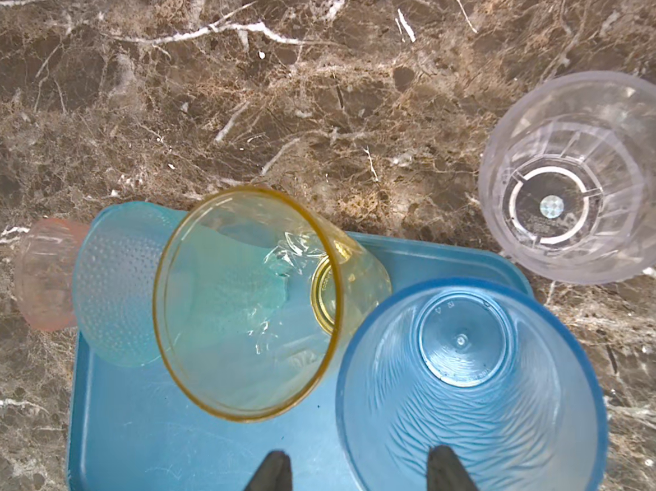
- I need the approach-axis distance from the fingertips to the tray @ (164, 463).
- ~15.6 cm.
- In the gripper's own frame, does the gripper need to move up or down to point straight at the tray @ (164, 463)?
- Down.
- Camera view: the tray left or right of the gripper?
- Left.
